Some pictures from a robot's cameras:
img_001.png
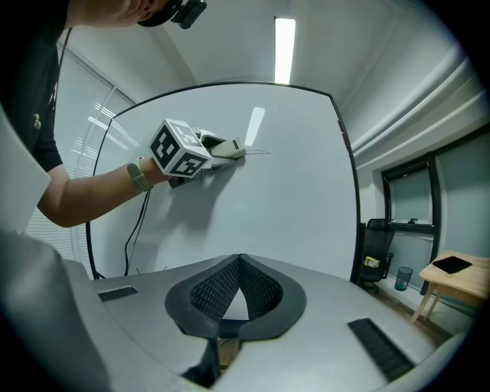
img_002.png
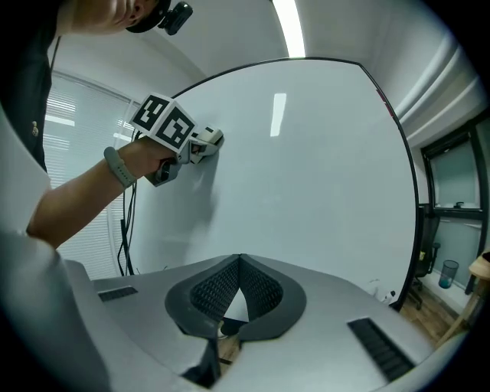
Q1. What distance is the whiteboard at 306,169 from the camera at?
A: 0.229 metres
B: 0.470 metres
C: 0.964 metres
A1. A

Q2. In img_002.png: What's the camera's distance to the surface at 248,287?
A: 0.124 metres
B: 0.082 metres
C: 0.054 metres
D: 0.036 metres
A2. B

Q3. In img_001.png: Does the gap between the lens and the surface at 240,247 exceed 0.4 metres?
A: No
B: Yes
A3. A

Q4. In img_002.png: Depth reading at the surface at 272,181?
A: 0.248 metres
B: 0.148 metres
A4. A

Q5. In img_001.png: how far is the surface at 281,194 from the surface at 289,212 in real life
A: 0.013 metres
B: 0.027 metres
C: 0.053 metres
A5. C

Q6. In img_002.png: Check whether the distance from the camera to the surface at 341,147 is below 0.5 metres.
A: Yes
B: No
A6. A

